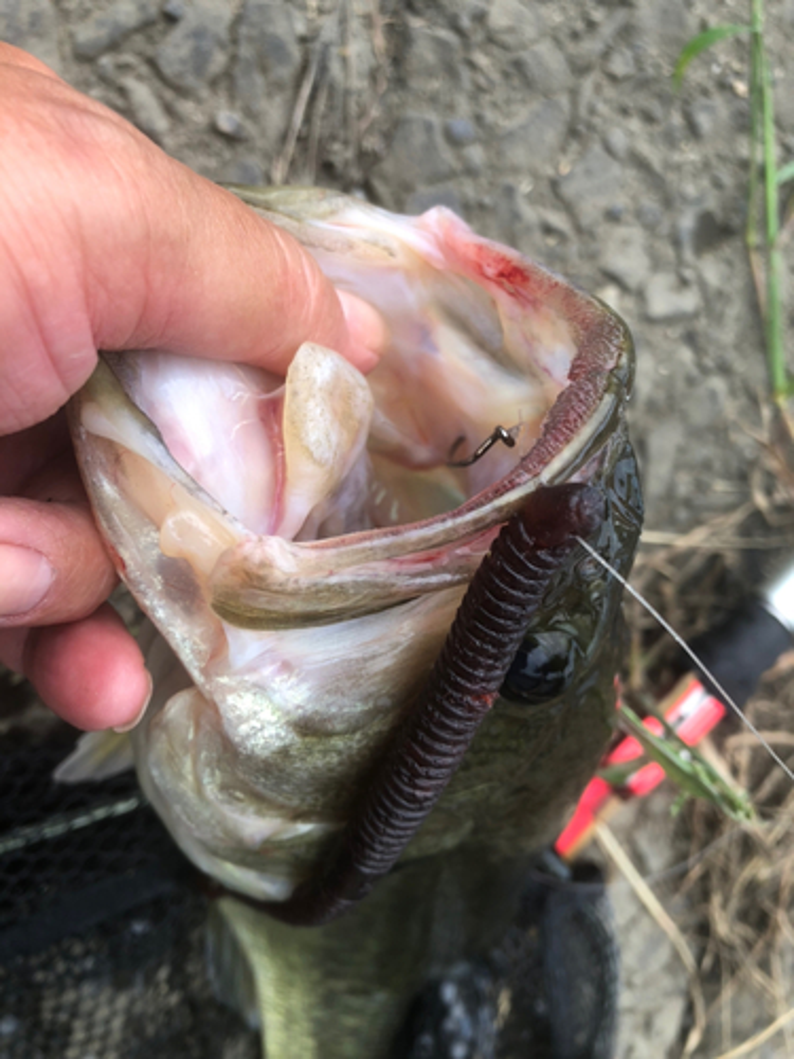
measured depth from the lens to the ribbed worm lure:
210 mm
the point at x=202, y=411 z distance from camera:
224 mm
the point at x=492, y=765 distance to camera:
248 mm
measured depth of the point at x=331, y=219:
244 mm
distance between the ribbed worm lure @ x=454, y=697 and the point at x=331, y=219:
108 mm
